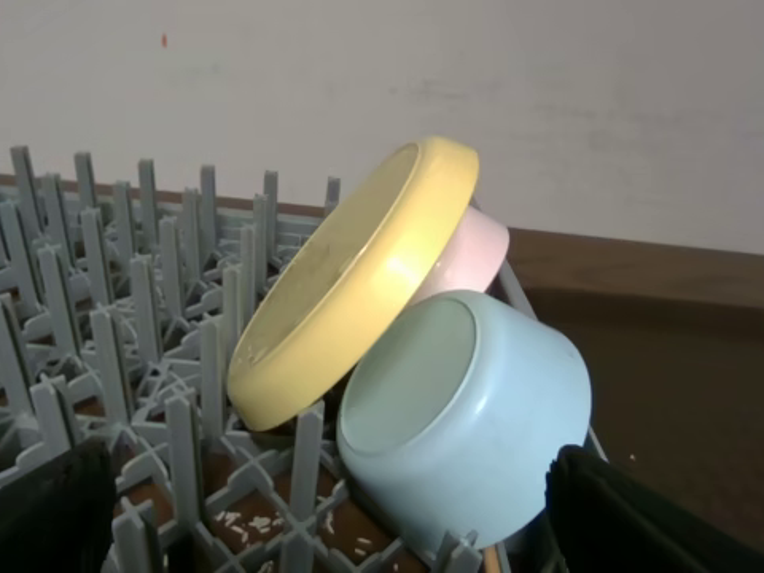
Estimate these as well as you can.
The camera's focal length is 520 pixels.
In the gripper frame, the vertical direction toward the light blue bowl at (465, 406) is down.
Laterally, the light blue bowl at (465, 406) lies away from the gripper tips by 2.0 inches right.
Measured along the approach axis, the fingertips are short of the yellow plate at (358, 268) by 4.3 inches.
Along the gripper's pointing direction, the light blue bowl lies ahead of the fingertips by 3.3 inches.
